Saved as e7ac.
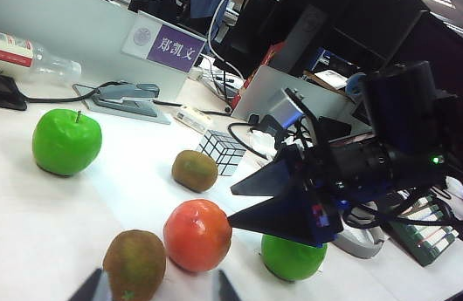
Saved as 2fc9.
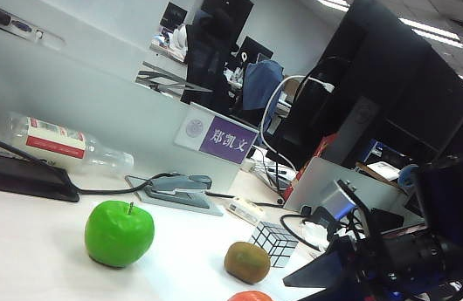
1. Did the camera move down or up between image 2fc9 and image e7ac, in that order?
Down
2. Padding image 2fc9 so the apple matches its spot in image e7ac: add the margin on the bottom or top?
Bottom
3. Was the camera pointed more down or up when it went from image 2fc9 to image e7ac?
Down
